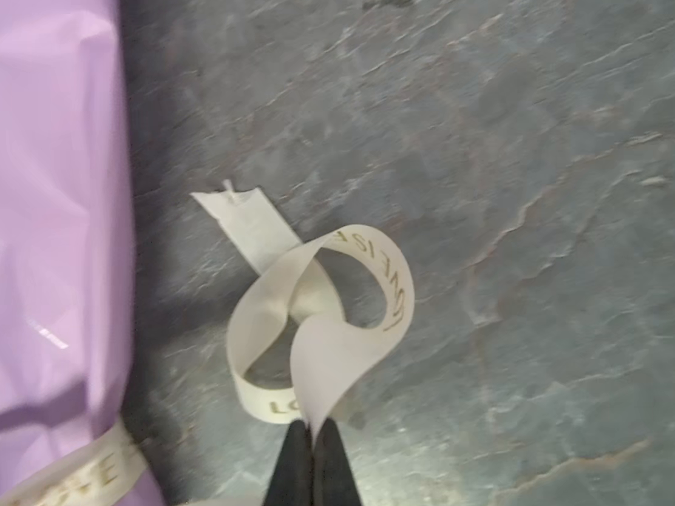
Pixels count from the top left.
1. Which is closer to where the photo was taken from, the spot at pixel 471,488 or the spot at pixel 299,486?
the spot at pixel 299,486
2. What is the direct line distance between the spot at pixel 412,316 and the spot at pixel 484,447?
6 centimetres
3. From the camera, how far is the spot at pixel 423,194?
19 centimetres
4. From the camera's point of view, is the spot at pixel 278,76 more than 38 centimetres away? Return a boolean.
false
